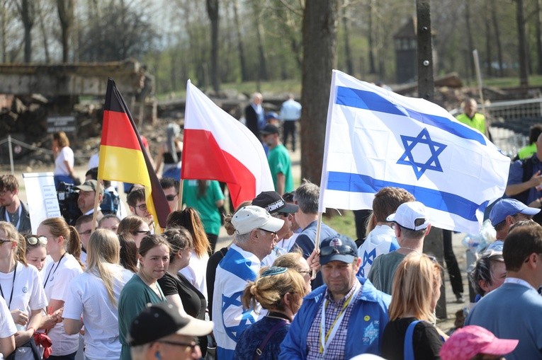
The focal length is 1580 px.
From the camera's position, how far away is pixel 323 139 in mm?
27594

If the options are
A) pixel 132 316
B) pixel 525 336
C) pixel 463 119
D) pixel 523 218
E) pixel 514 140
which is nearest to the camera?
pixel 525 336

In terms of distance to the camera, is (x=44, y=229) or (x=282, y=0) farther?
(x=282, y=0)

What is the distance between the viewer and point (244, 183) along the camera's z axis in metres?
14.8

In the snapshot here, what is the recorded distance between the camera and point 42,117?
54250 millimetres

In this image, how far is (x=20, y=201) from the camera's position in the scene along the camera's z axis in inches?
672

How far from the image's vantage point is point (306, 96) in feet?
89.9

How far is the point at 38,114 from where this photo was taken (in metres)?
54.4

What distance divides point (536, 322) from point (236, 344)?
2001mm

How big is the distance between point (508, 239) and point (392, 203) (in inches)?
111

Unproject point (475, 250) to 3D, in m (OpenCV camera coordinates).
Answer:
(2.00, 0.69, 15.44)

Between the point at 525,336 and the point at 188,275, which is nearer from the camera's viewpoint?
the point at 525,336

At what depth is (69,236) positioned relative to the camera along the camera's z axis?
13.0 meters

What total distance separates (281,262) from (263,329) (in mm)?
721

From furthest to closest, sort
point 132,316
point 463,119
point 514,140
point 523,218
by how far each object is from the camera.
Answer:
point 514,140 > point 463,119 > point 523,218 > point 132,316

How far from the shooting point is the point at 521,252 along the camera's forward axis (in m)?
8.47

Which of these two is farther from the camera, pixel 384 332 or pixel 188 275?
pixel 188 275

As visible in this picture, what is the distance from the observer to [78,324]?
35.7 ft

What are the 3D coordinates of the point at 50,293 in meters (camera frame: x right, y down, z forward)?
(-1.76, 0.91, 12.62)

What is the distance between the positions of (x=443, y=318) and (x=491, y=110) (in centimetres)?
2820

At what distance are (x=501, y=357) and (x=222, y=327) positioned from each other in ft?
12.0

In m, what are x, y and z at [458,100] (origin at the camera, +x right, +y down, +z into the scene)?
(7.95, -3.37, 67.31)

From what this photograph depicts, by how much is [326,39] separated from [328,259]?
59.8ft
